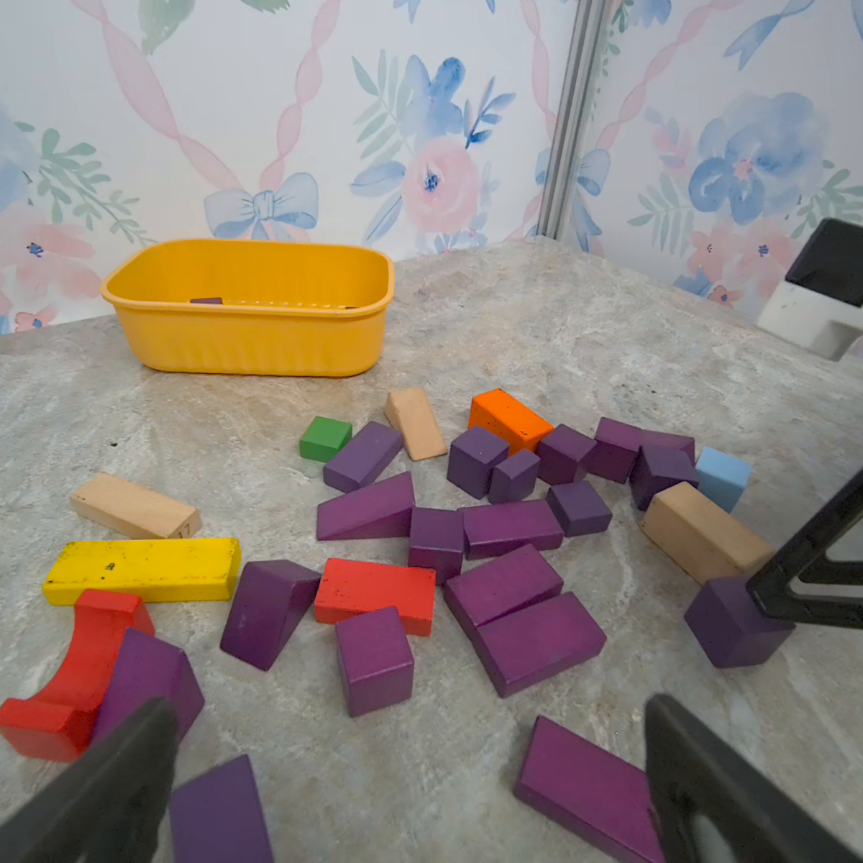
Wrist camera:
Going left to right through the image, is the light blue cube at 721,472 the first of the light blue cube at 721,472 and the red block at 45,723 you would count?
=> No
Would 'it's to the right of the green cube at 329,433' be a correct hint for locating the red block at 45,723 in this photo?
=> No
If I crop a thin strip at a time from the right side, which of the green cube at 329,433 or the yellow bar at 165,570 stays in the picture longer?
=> The yellow bar
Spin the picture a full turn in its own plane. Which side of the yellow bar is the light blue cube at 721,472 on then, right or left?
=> Right
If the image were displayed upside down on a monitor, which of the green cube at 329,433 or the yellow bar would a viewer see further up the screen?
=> The yellow bar
